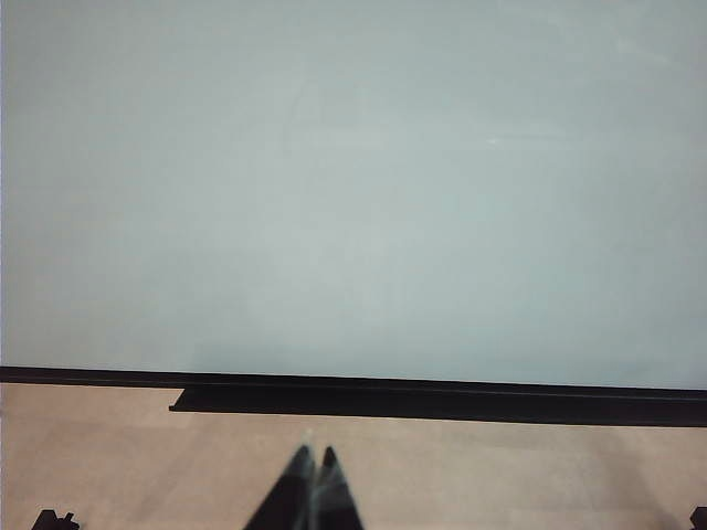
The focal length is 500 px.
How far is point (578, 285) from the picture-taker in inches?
23.71

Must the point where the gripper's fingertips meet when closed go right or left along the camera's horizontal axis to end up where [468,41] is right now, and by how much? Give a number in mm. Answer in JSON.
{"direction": "right", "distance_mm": 112}

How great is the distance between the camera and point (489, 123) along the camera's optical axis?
52.2 cm

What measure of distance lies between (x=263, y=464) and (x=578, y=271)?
1.381ft

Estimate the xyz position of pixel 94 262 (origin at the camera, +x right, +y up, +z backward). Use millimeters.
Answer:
(-327, 5, -614)

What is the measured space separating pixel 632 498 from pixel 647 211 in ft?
0.997

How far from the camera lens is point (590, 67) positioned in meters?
0.496

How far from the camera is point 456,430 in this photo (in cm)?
59.3

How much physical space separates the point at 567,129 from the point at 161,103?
42.4 centimetres

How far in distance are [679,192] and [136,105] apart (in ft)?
1.935

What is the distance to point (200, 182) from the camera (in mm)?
564

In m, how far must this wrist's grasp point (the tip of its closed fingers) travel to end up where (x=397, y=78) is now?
0.472

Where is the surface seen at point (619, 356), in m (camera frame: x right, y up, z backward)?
(0.328, -0.115, -0.645)

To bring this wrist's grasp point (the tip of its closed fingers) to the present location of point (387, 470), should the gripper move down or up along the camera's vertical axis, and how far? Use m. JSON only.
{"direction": "down", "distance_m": 0.182}

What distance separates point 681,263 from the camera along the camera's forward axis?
1.920 ft

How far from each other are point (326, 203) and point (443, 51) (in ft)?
0.653

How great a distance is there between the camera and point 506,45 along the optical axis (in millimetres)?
489

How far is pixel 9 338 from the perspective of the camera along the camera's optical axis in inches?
26.45

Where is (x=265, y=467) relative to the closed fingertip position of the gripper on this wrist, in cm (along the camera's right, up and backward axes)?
(-9.6, -17.9, -44.8)

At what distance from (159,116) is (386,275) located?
12.03 inches

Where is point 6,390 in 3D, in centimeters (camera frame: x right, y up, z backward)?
(-45.8, -15.9, -64.5)

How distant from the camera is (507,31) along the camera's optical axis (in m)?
0.484
